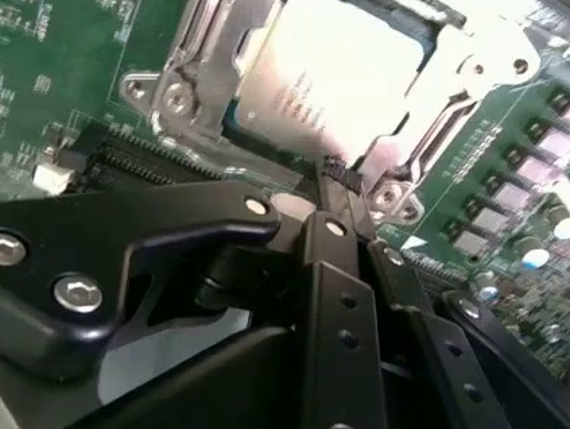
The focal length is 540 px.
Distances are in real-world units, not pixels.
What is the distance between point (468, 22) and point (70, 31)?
0.108 meters

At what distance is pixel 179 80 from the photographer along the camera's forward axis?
14.9 cm

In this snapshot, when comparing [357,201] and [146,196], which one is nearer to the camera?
[146,196]

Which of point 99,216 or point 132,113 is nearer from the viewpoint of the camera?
point 99,216

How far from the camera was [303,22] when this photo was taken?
0.136 metres

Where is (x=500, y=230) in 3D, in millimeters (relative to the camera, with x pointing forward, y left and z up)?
(180, -73, -5)

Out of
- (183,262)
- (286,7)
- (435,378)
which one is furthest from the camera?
(286,7)

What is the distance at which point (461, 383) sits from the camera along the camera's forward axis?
8.6cm

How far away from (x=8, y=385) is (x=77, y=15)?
10.9 centimetres

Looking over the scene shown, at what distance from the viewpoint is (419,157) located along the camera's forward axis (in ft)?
0.525

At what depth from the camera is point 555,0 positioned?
0.448 ft

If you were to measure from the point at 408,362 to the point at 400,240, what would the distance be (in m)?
0.091

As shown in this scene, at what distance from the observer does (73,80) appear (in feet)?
0.510

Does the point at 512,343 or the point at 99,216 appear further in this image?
the point at 512,343

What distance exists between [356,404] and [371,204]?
0.101 m

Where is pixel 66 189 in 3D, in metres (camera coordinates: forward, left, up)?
(0.159, 0.065, 0.007)

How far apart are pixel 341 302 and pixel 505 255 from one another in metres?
0.115

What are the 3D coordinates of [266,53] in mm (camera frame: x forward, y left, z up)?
(141, 5, 42)

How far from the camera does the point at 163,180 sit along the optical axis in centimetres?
16.0

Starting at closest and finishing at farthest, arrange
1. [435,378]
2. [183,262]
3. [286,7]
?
[435,378], [183,262], [286,7]

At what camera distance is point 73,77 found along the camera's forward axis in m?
0.155

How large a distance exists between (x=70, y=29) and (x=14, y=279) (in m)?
0.100

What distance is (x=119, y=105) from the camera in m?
0.160
